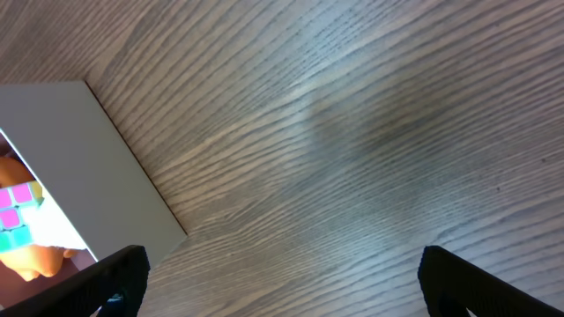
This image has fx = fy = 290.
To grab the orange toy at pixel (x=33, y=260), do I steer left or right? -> left
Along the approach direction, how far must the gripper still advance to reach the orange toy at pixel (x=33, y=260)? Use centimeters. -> approximately 14.7 cm
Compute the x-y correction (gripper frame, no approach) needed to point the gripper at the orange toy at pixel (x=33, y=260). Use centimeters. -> 25.3 cm to the left; 14.5 cm down
